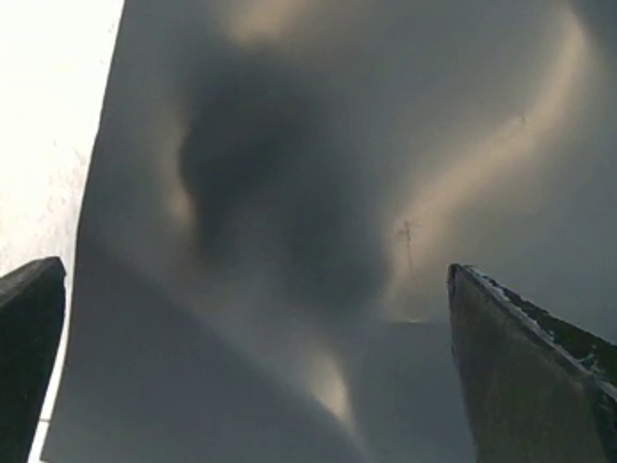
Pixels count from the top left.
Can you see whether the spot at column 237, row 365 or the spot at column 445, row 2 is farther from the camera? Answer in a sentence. That's the spot at column 237, row 365.
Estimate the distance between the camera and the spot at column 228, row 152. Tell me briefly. Looks like 219 mm.
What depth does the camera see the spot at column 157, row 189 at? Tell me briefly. Maybe 223 mm.
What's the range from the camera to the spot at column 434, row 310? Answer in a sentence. I'd say 236 mm.
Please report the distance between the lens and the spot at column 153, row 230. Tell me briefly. 227 mm or so.
